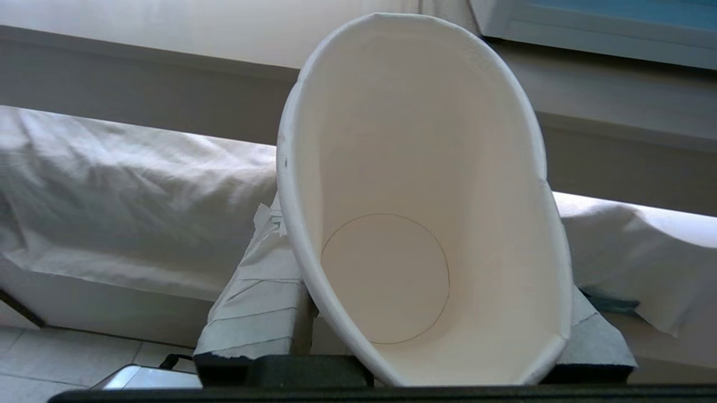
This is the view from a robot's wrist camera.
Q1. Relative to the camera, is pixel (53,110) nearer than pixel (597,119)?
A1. No.

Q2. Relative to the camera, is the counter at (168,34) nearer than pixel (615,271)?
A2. Yes.

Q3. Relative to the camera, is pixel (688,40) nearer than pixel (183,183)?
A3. Yes.

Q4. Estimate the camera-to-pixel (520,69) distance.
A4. Approximately 14.9 inches.

